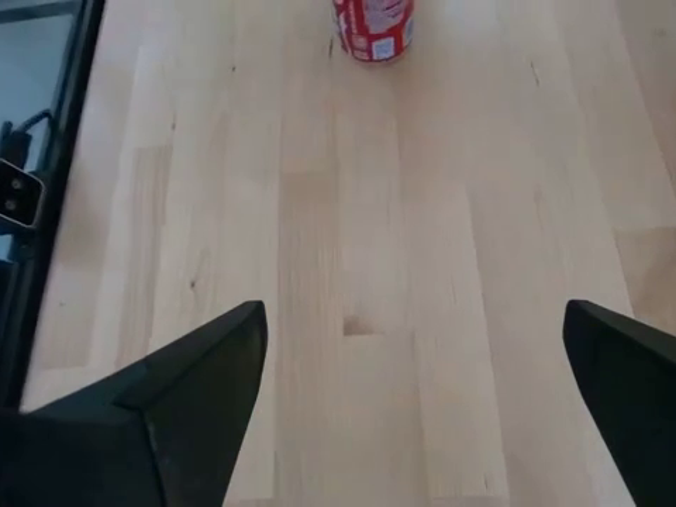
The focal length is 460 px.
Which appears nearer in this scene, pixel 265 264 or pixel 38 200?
pixel 265 264

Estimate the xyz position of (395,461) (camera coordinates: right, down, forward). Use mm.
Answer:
(35, 127, 276)

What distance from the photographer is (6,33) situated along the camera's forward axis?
1706 millimetres

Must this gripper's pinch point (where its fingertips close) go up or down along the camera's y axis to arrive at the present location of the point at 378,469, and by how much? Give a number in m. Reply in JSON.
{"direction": "down", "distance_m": 0.113}

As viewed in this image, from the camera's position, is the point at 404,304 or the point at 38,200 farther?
the point at 38,200

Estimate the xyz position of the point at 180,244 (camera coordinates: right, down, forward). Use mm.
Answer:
(-119, -7, 359)

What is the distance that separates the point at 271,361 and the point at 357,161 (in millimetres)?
161

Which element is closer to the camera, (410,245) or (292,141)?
(410,245)

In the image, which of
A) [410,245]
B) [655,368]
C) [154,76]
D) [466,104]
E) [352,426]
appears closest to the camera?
[655,368]

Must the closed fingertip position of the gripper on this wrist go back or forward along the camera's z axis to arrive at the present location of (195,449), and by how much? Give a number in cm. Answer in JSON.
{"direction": "back", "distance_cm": 3.3}

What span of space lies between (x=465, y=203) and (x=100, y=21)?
0.409 metres

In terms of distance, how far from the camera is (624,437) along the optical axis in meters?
0.083

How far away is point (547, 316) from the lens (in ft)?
0.943

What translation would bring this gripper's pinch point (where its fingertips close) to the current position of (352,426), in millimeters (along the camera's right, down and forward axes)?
(-9, 90, 180)

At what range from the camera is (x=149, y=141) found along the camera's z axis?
0.401 m

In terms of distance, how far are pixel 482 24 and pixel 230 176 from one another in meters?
0.247

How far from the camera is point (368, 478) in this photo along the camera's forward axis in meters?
0.276

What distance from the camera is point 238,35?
1.400ft

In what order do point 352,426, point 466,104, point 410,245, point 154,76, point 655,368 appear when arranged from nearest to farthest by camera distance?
point 655,368 → point 352,426 → point 410,245 → point 466,104 → point 154,76

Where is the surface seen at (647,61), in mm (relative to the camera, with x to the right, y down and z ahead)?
(241, -150, 338)

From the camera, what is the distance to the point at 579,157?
32.1 cm

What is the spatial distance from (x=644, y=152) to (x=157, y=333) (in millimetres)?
374

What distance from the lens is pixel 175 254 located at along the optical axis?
35.7 cm

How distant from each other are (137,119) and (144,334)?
0.195 m

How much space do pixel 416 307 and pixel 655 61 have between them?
0.888 ft

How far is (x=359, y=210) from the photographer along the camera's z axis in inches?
13.38

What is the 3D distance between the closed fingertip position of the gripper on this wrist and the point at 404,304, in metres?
0.203
